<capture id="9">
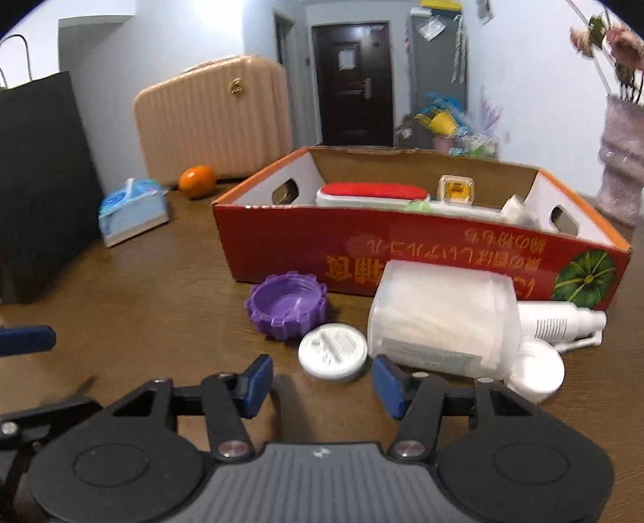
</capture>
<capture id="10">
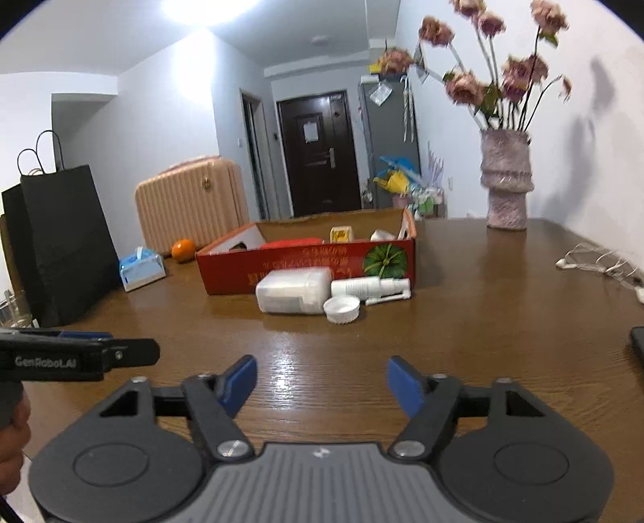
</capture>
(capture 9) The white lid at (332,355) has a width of 4.0 centimetres.
